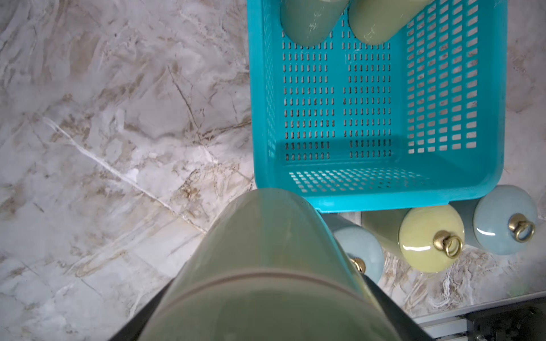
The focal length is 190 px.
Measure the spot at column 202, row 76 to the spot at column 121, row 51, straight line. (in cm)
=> 11.2 cm
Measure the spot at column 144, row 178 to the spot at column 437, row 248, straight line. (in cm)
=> 37.6 cm
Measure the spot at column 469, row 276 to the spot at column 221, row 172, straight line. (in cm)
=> 44.6 cm
